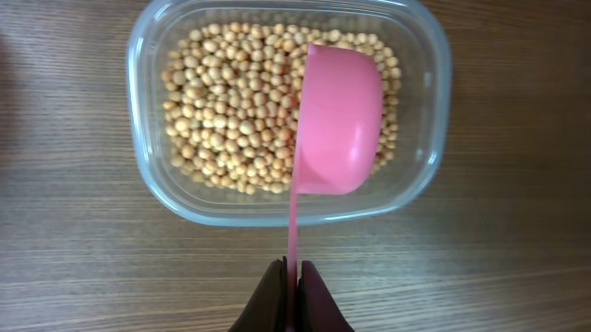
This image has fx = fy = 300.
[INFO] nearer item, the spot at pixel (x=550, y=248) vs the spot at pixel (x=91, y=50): the spot at pixel (x=91, y=50)
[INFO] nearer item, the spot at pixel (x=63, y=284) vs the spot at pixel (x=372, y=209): the spot at pixel (x=372, y=209)
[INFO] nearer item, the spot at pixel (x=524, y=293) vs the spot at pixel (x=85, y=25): the spot at pixel (x=85, y=25)
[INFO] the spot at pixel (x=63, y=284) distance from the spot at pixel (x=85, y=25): 182 mm
